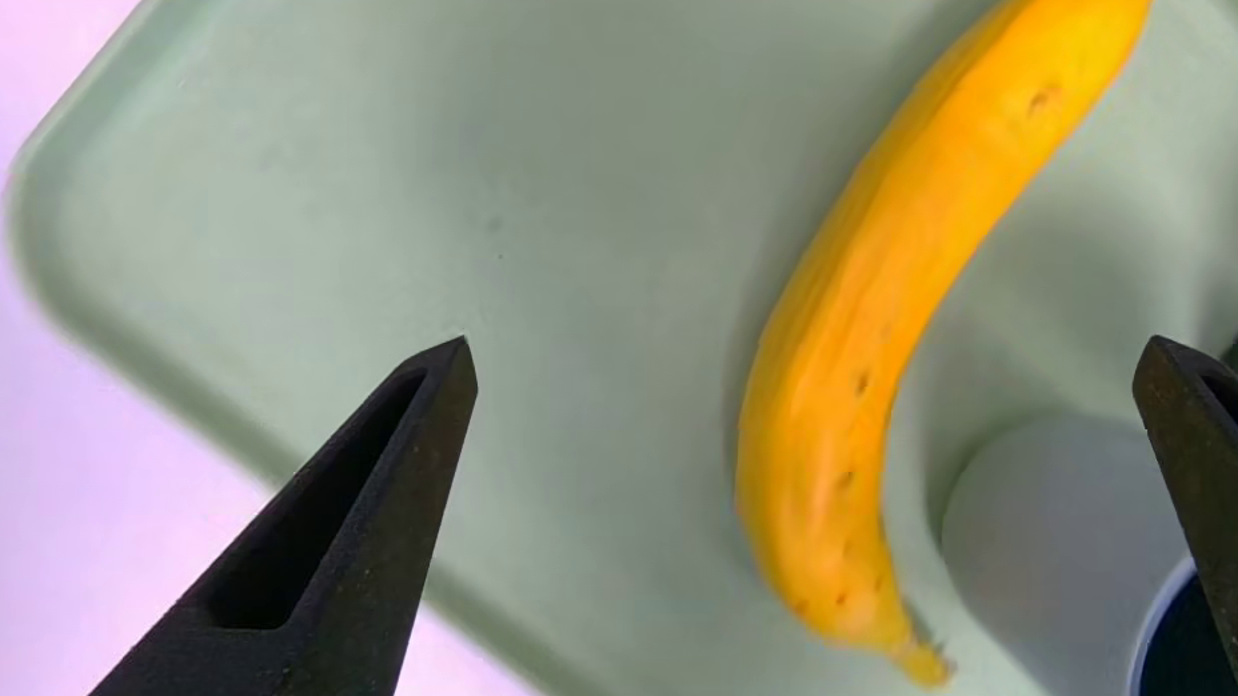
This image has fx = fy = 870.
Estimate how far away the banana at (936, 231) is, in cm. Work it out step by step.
True span ~ 15.8 cm
Edges: (817, 632), (1006, 0)
Span in pixels = sqrt((1006 - 817)**2 + (632 - 0)**2) = 660 px
Distance = focal length * true span / span in pixels = 870 * 15.8 / 660 = 20.8 cm
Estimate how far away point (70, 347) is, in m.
0.21
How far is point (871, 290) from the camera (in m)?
0.20
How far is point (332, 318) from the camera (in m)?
0.22
